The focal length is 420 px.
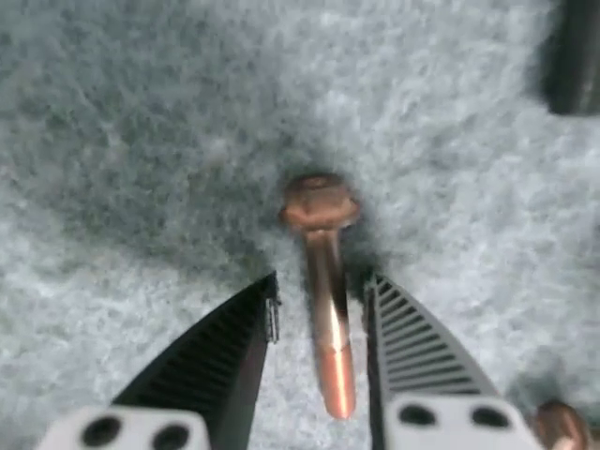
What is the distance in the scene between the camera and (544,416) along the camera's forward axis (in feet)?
0.432

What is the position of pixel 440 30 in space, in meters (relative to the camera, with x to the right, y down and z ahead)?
(0.033, -0.046, 0.101)

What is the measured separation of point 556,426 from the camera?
127mm

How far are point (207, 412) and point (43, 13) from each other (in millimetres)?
100

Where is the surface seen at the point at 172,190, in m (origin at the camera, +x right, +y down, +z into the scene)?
(-0.034, -0.009, 0.114)

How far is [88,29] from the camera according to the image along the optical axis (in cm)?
10.3

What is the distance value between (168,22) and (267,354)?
9.5 centimetres

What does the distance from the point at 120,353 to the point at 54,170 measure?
0.057m

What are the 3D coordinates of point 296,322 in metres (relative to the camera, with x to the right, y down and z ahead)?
(-0.001, 0.029, 0.126)

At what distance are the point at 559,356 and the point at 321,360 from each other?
73 mm

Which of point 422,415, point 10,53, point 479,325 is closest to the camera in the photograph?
point 422,415

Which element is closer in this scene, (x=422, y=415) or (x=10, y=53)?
(x=422, y=415)

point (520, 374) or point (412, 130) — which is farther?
point (520, 374)

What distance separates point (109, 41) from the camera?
10.3cm

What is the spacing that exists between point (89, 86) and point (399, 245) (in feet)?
0.298

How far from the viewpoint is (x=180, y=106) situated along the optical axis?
10.7 cm

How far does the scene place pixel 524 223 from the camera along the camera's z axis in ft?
0.378

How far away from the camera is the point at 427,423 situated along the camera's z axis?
0.073m

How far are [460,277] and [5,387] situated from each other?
14.4 cm

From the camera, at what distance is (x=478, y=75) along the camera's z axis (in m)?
0.104

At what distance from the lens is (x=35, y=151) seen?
111mm

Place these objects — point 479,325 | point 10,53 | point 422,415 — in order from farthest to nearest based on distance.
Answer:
point 479,325
point 10,53
point 422,415

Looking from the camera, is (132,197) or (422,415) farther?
(132,197)
